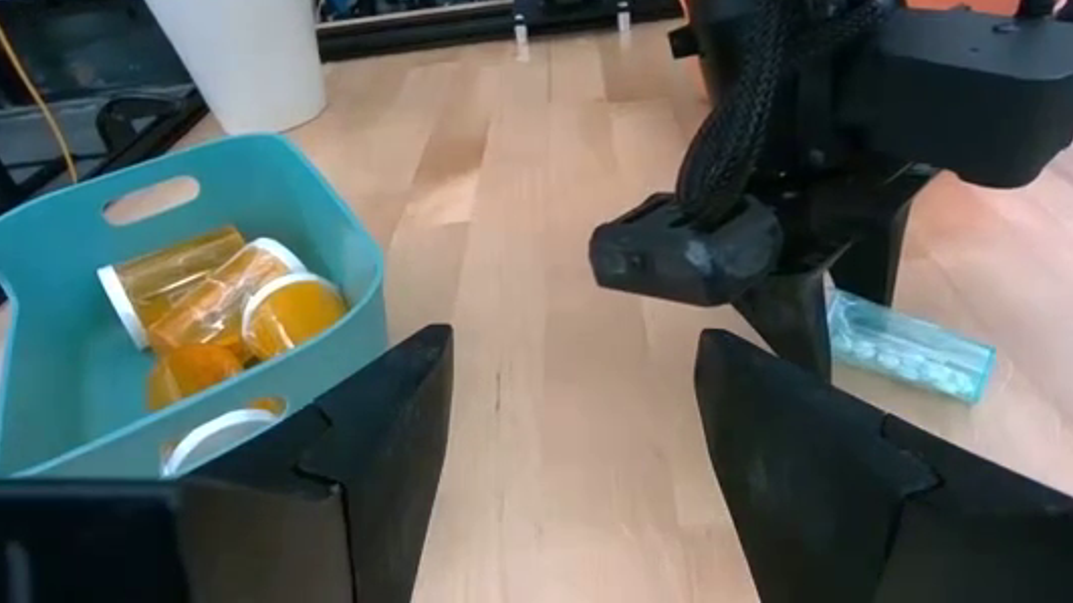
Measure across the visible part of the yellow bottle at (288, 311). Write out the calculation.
Physical size ~ 4.4 cm
Edges: (245, 333), (335, 288)
Size in the image = sqrt((335 - 245)**2 + (333 - 288)**2) = 101 px
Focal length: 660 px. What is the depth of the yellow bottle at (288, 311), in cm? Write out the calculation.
Distance = focal length * physical size / size in the image = 660 * 4.4 / 101 = 28.8 cm
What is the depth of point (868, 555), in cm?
6.2
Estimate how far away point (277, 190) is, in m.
0.367
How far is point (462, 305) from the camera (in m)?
0.347
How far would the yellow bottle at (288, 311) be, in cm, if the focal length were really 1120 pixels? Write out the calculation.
Distance = focal length * physical size / size in the image = 1120 * 4.4 / 101 = 48.8 cm
